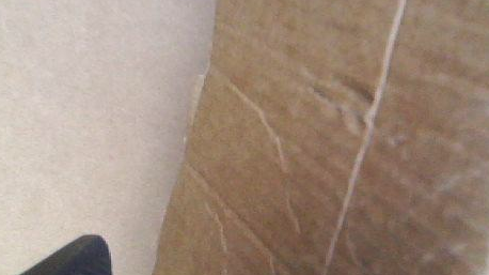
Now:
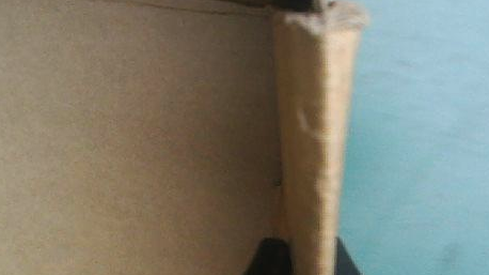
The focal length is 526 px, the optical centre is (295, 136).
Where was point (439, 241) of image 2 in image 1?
out of view
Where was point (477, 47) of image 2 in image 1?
out of view
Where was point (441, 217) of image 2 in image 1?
out of view
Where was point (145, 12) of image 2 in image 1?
out of view
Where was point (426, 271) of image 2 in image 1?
out of view
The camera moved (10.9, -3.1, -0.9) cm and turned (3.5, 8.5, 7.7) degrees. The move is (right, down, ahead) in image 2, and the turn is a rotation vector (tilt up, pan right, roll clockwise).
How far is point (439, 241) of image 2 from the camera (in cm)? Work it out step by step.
Same point in image 1: out of view, so can't triangulate
Depth by eye ≈ 20.5 cm
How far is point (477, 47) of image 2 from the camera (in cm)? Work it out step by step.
Same point in image 1: out of view, so can't triangulate
Depth by eye ≈ 19.4 cm
